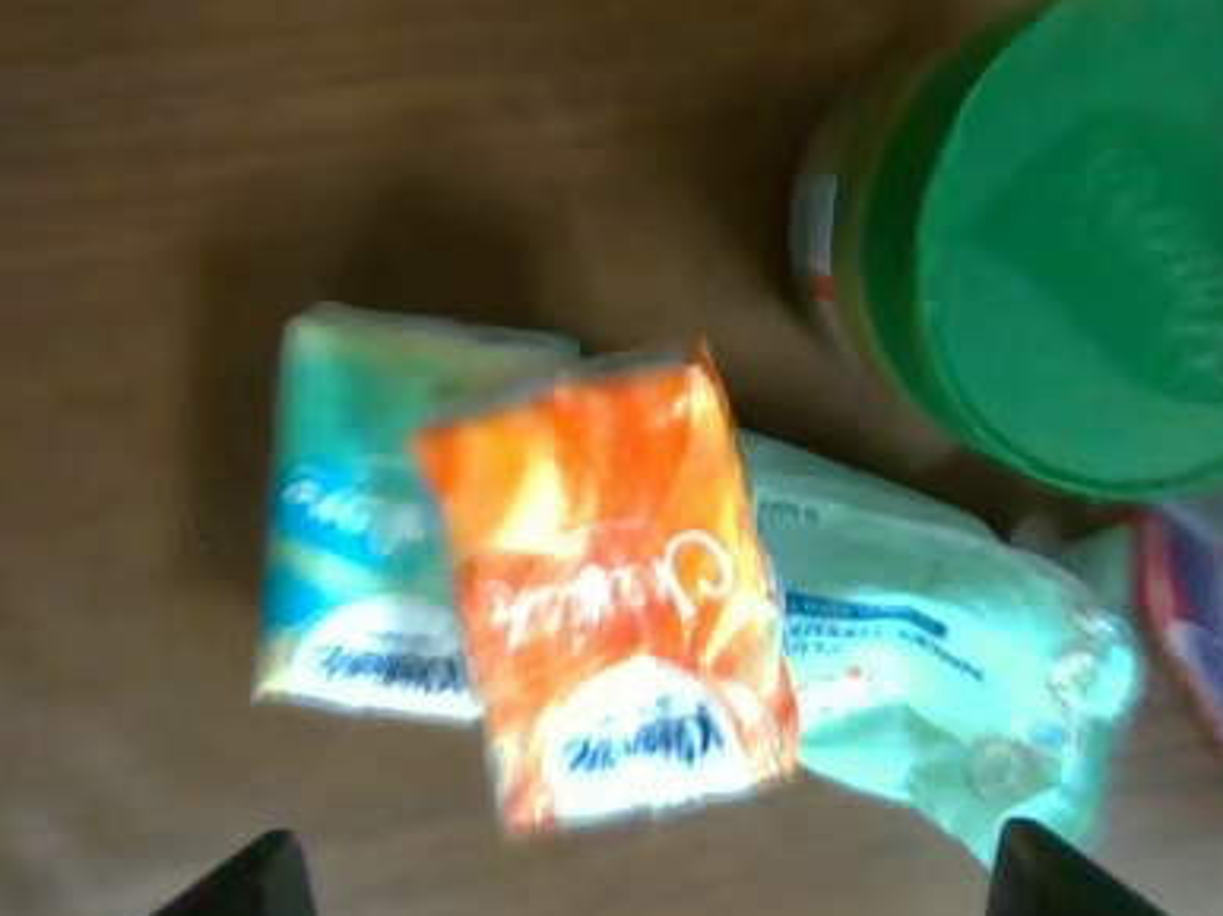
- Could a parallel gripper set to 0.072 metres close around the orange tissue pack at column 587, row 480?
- yes
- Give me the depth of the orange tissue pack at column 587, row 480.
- Maybe 16.8 centimetres.
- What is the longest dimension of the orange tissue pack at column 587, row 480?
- Around 7.7 centimetres, longest side.
